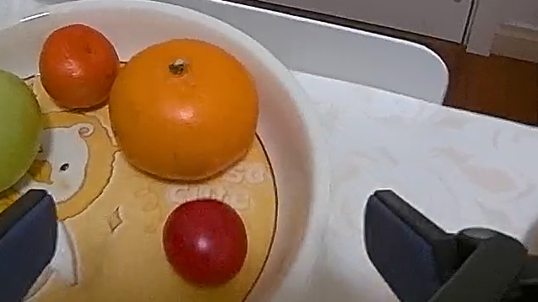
Q: Photographed from the same distance, which would take up more pixels in the image, the small red fruit at (204, 235) or the small orange fruit at (181, 102)?
(a) the small orange fruit
(b) the small red fruit
A: a
Q: Would it be wrong to call the small orange fruit at (181, 102) the larger one compared with the small red fruit at (204, 235)?
(a) yes
(b) no
A: b
